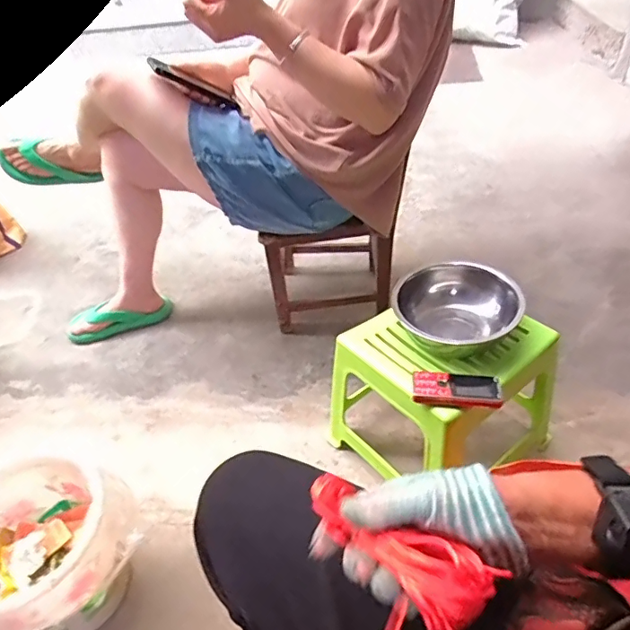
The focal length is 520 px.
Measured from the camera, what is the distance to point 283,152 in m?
0.946

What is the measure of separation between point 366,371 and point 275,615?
440 millimetres

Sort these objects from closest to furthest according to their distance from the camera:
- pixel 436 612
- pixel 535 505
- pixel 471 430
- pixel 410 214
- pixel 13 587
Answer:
pixel 436 612 < pixel 535 505 < pixel 13 587 < pixel 471 430 < pixel 410 214

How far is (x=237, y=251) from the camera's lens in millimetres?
1574

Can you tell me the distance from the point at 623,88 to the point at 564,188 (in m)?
0.655

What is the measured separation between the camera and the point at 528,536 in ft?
1.168

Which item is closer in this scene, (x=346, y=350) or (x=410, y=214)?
(x=346, y=350)

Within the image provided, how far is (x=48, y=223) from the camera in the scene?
179.8cm

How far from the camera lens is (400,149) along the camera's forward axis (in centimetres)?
94.1

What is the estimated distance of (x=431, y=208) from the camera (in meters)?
1.572

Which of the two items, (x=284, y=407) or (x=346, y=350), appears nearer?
(x=346, y=350)

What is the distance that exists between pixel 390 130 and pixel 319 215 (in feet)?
0.764

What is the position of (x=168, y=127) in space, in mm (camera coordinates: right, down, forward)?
(-266, -339, 940)

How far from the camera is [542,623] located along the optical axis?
343 mm

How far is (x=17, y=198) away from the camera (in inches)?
68.18

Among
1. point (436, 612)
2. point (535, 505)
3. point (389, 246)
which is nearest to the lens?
point (436, 612)

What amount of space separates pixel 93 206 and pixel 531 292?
57.01 inches

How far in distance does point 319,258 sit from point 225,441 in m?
0.582

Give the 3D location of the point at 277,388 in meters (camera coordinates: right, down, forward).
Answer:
(-0.085, 0.166, 1.181)

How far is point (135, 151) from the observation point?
1.094 metres

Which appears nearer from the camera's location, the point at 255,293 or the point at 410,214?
the point at 255,293

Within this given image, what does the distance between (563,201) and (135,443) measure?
126.9cm

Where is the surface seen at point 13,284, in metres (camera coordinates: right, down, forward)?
(-0.945, -0.094, 1.629)
